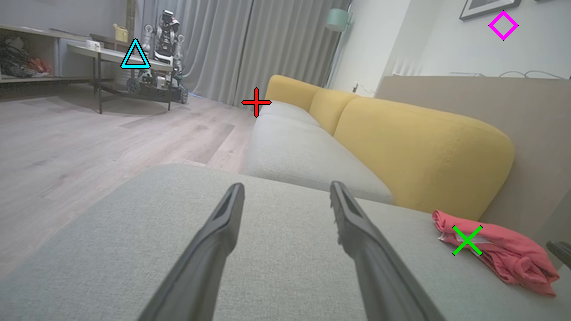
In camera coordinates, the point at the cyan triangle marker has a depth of 2.72 metres.
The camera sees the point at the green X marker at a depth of 0.44 metres.
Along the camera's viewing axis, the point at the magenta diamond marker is 1.14 metres out.
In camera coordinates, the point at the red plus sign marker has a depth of 3.77 metres.
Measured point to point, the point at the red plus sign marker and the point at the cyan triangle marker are 1.82 metres apart.
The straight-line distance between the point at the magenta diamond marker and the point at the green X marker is 1.42 metres.
